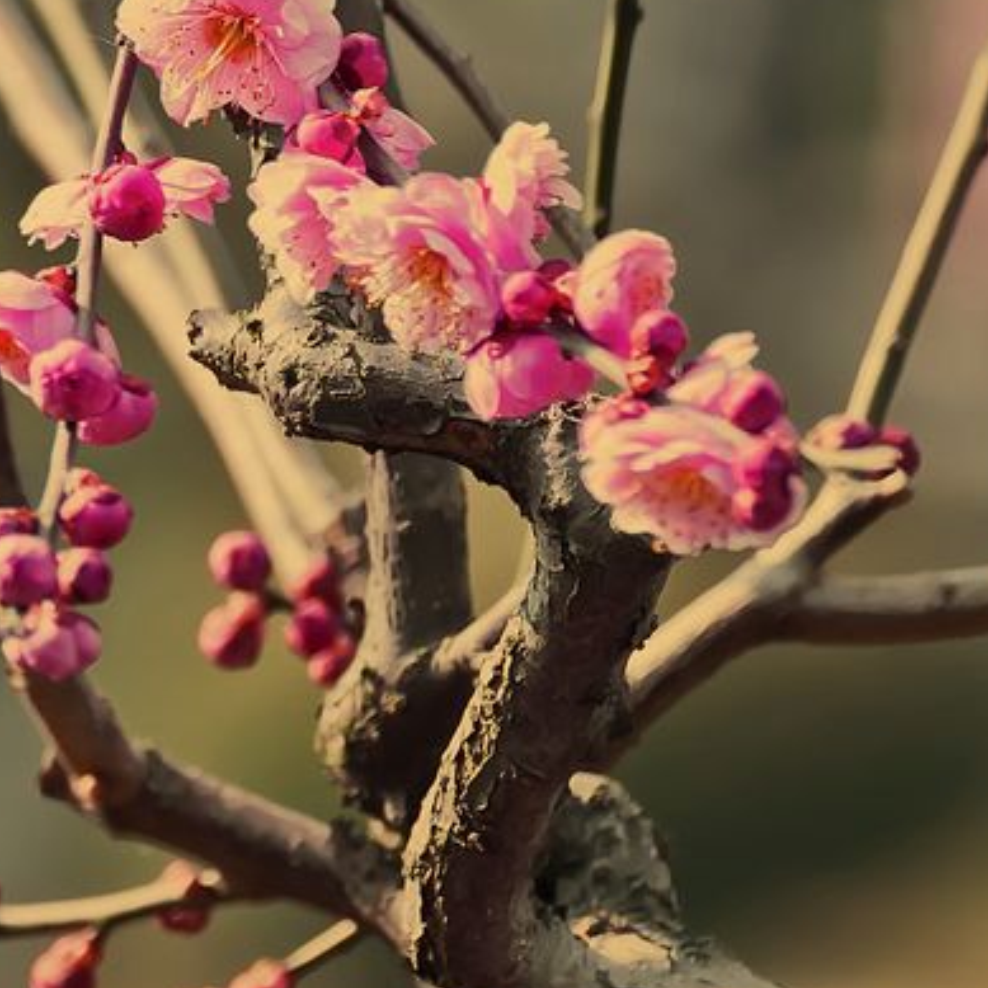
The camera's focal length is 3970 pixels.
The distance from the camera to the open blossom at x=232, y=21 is forty centimetres.
